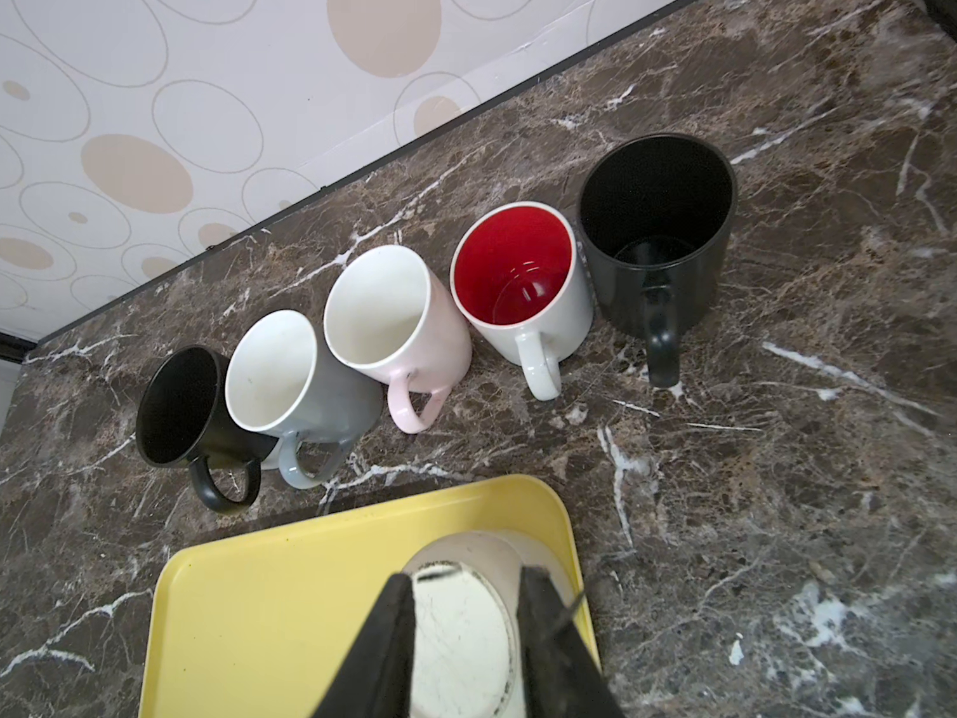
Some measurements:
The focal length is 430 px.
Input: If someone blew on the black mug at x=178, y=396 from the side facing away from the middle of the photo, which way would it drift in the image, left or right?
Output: right
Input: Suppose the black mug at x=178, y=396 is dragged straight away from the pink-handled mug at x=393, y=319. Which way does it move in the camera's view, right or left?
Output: left
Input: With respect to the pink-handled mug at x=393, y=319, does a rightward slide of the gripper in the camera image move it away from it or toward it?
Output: away from it
